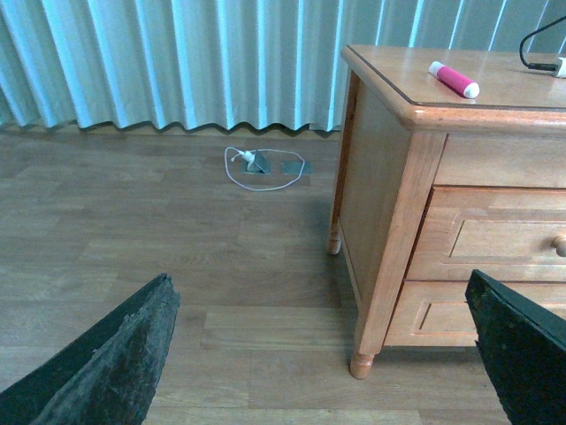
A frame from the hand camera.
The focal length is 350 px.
(1) Camera distance of point <279, 106>?
Solution: 5.0 ft.
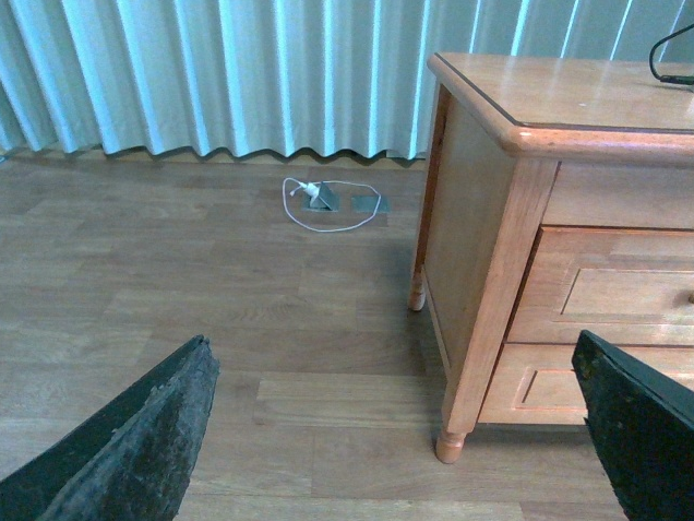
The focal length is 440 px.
(2) Camera distance of point <111, 343>?
Solution: 2.7 ft.
